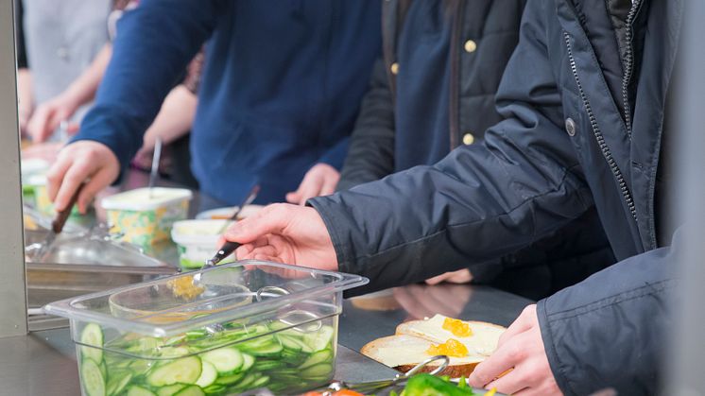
Q1. What depth does the camera see the white plastic tub at (146,213) at in m? Return JSON.
A1. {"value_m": 2.07}

